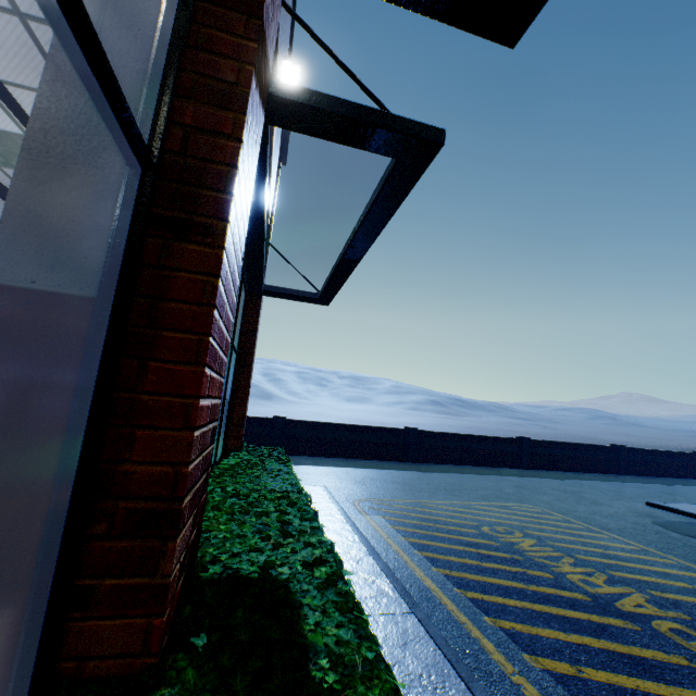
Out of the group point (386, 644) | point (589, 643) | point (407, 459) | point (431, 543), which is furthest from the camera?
point (407, 459)

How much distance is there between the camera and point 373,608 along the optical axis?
3496mm

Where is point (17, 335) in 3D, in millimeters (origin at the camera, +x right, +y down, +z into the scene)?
(-1052, -40, 1109)

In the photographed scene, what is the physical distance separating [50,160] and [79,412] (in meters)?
0.89

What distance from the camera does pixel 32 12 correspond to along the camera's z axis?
296cm

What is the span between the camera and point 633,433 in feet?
146

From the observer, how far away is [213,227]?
4.30ft

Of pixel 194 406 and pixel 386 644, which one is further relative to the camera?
pixel 386 644

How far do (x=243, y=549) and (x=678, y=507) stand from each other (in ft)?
44.8

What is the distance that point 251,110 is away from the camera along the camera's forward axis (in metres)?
1.55

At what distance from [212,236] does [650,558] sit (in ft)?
27.9

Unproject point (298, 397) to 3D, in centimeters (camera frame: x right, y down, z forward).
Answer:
(-790, 790, 5556)

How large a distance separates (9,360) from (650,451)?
25774 mm

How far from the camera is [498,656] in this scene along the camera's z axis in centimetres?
313

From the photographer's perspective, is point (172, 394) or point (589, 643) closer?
point (172, 394)

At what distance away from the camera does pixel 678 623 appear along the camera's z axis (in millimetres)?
3971

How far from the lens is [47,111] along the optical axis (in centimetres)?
123

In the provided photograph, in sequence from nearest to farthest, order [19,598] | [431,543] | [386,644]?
1. [19,598]
2. [386,644]
3. [431,543]

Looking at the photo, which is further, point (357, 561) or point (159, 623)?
point (357, 561)

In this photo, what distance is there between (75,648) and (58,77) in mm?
1894

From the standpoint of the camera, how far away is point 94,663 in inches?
40.7

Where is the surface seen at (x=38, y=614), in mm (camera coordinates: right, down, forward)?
(-872, 753, 981)

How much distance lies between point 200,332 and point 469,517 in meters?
8.02
